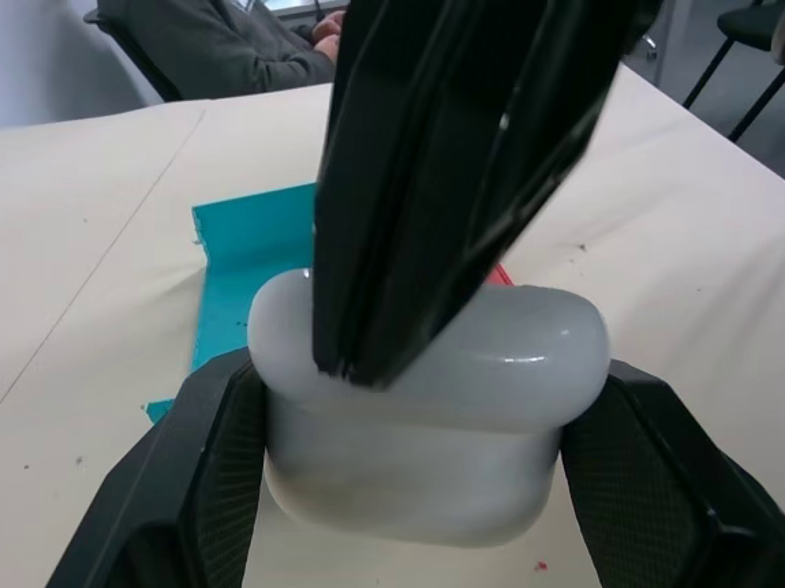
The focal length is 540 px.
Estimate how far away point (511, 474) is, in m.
0.08
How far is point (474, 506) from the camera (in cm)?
8.2
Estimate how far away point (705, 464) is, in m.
0.06
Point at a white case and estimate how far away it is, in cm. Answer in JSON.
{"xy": [427, 411], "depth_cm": 7.3}
